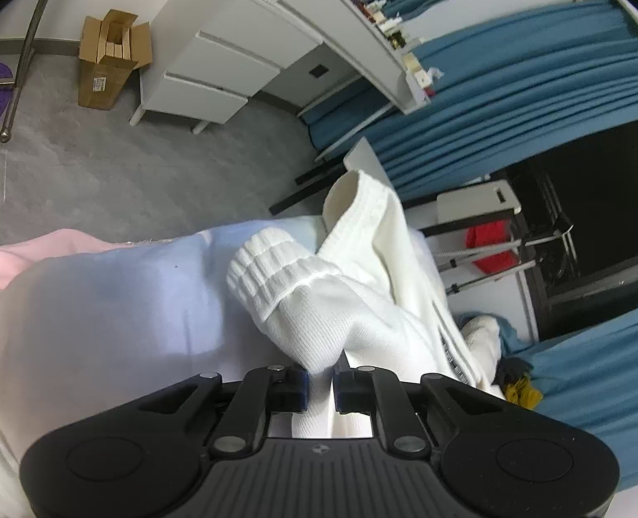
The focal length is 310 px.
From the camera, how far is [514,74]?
1.354m

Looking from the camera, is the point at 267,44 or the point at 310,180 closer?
the point at 267,44

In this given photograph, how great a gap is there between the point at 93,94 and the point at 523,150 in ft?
6.632

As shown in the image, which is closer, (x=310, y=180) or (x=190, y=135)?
(x=190, y=135)

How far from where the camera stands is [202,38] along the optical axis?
704 millimetres

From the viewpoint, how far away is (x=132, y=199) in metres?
0.911

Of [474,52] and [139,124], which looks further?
[474,52]

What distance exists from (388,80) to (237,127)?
78.4 centimetres

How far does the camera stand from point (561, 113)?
4.014 ft

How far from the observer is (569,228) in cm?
106.3

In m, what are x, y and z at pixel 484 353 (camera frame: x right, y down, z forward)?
(0.735, 0.411, 1.192)

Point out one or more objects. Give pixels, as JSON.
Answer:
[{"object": "pastel bedspread", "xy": [110, 306]}]

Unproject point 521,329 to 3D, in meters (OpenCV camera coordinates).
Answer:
(1.178, 0.387, 1.485)

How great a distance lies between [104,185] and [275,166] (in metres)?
0.958

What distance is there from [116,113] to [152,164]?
0.287 m

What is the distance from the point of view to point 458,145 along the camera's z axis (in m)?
1.579

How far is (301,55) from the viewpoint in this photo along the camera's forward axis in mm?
945

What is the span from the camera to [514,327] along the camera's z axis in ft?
4.951
